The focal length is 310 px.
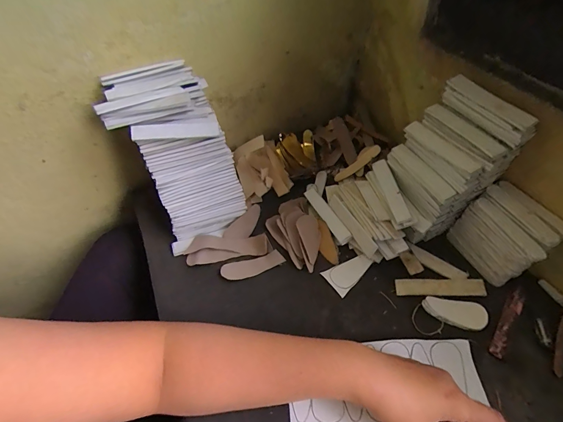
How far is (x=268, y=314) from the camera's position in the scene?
393mm

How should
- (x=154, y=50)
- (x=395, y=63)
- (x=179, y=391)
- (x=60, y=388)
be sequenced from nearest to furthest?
(x=60, y=388) → (x=179, y=391) → (x=154, y=50) → (x=395, y=63)

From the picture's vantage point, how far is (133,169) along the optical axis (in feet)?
1.673

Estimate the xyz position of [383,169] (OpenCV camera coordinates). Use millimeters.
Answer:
(150, -61, 456)

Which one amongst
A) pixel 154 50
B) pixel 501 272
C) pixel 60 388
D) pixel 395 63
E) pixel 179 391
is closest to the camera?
pixel 60 388

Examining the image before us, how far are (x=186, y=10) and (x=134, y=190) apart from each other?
0.295m

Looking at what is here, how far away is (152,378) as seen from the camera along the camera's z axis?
0.285m

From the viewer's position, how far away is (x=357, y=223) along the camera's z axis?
1.396 ft

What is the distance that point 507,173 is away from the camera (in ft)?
1.255

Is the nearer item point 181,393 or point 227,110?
point 181,393

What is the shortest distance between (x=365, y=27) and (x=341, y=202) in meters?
0.301

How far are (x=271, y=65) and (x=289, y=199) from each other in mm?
221

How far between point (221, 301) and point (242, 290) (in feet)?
0.099

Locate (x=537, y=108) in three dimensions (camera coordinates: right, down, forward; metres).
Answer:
(0.273, -0.110, 0.333)

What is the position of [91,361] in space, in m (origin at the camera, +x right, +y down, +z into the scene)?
(-0.151, 0.120, 0.248)

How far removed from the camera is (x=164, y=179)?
1.368 ft

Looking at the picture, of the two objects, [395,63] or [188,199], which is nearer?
[188,199]

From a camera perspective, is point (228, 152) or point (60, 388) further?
point (228, 152)

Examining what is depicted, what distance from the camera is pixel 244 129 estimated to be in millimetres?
579

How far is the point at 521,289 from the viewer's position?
0.391 m

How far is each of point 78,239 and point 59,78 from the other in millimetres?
306

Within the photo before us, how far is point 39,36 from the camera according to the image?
0.362 metres

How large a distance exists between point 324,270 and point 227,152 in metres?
0.210
